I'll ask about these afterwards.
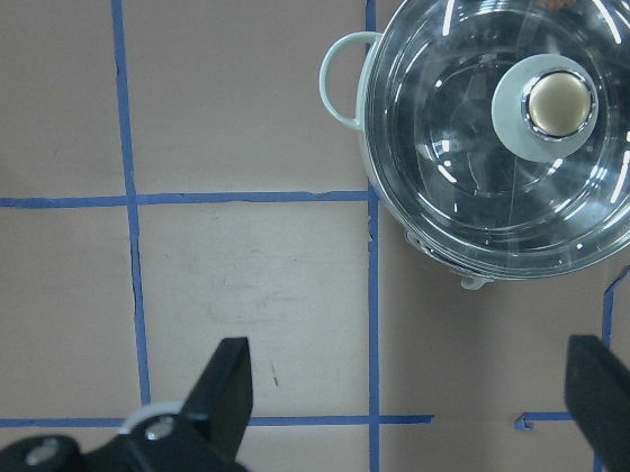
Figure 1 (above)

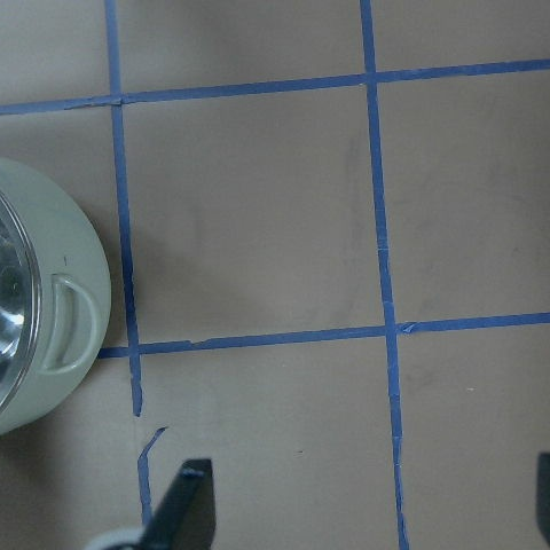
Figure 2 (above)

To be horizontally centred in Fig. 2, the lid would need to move right.
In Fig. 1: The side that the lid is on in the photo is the right.
